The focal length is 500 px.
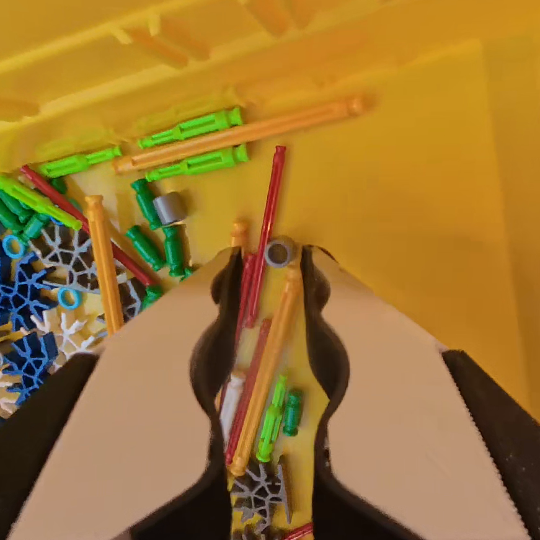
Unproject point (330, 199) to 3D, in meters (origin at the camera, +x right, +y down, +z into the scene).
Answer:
(0.020, -0.022, 0.166)

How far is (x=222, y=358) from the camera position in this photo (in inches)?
4.08

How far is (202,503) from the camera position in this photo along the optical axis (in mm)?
68

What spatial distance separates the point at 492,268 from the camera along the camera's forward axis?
15.9 centimetres

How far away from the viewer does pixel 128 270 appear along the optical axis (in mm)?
187

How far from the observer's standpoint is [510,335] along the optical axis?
162 millimetres

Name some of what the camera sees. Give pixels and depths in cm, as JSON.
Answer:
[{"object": "orange rod", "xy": [266, 370], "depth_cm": 17.7}]

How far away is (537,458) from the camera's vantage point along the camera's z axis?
7.2cm

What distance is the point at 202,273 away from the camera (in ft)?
0.402

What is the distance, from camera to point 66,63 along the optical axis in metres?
0.104
